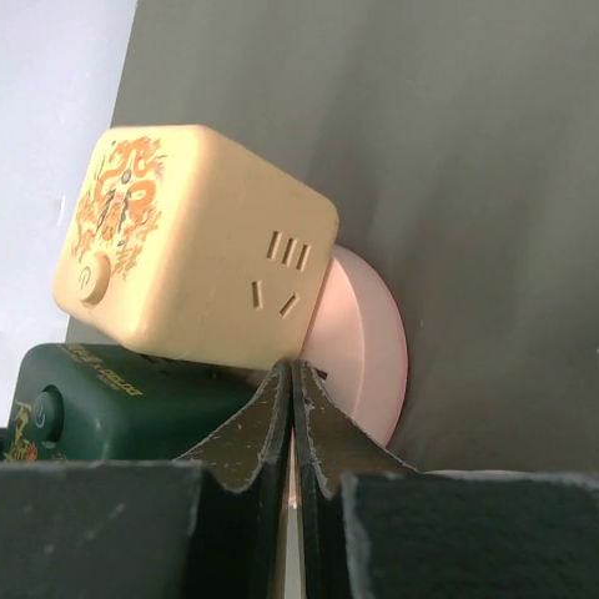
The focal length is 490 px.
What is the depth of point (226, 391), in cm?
14.7
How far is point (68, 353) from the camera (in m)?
0.143
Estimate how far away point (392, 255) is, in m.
0.172
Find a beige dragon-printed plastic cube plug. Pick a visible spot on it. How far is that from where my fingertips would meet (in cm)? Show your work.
Where the fingertips would meet: at (293, 370), depth ≈ 14.9 cm
Beige dragon-printed plastic cube plug: at (196, 258), depth ≈ 11.7 cm
Forward = object depth − fingertip depth = 11.7 − 14.9 = -3.2 cm
Right of the fingertips ≈ -2.2 cm
Down from the fingertips ≈ -3.1 cm
Total distance = √(forward² + right² + down²) = √((-3.2)² + (-2.2)² + (-3.1)²) = 5.0 cm
